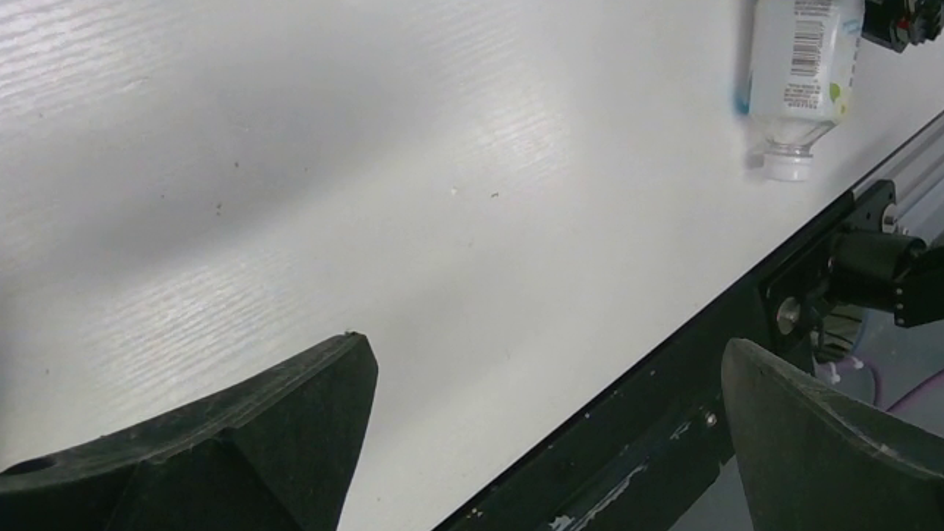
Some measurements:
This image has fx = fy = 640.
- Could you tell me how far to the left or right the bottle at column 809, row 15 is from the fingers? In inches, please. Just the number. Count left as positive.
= -5.7
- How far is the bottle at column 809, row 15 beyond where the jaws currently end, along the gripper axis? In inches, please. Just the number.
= 10.8
